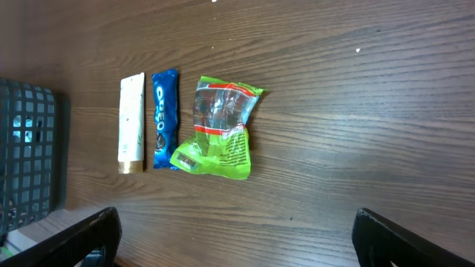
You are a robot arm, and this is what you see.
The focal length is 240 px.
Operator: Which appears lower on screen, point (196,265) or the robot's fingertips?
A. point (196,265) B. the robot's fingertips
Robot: A
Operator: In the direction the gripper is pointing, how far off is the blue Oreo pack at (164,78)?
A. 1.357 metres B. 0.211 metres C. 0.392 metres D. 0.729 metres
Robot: C
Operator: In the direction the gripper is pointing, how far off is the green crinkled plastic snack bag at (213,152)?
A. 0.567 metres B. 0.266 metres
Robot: B
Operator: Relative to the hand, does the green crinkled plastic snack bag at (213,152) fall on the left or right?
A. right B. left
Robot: B
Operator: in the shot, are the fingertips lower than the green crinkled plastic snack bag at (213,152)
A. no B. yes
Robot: B
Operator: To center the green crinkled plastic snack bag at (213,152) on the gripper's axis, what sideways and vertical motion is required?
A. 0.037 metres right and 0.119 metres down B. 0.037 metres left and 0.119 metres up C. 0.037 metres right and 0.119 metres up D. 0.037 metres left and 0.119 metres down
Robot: D
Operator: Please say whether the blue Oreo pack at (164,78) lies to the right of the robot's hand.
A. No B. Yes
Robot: A
